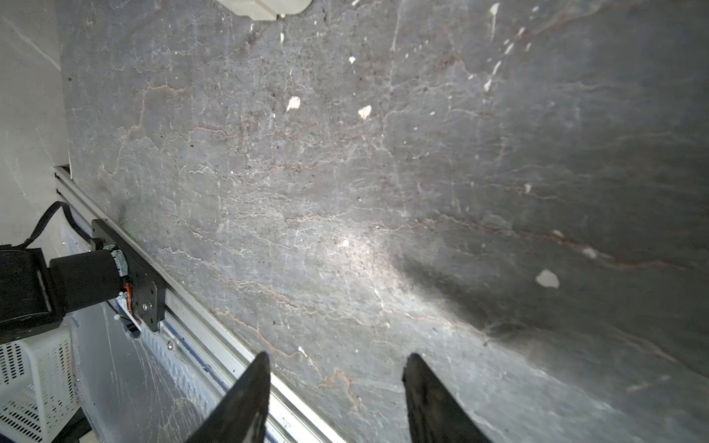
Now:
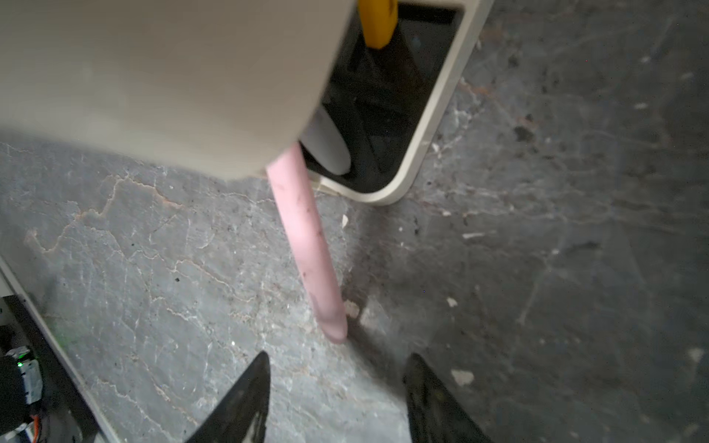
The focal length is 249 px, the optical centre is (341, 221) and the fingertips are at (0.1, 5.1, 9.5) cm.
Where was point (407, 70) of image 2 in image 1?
out of view
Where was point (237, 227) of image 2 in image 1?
[220, 83]
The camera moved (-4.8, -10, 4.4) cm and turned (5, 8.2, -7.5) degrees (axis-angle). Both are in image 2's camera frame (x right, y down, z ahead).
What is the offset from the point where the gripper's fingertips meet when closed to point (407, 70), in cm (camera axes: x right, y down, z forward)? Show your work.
Match in image 1: out of view, so can't triangulate
Estimated depth ≈ 9.5 cm
Right of the camera ≈ 2.6 cm
Down from the camera ≈ -5.4 cm
Offset = (right, down, depth) - fingertips = (2.6, -5.4, 9.5) - (0.1, 5.1, 9.5) = (2.5, -10.5, 0.0) cm
Between the fingers? no
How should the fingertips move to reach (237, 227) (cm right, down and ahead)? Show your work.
Match in image 1: (220, 83)
Lens distortion: small, but non-square pixels can throw off triangulation
Estimated depth ≈ 14.4 cm
Right of the camera = (x - centre x) × depth / focal length = (237 - 341) × 14.4 / 249 = -6.0 cm
Down from the camera = (y - centre y) × depth / focal length = (227 - 221) × 14.4 / 249 = 0.3 cm
Offset = (right, down, depth) - fingertips = (-6.0, 0.3, 14.4) - (0.1, 5.1, 9.5) = (-6.1, -4.8, 4.9) cm
Between the fingers? no
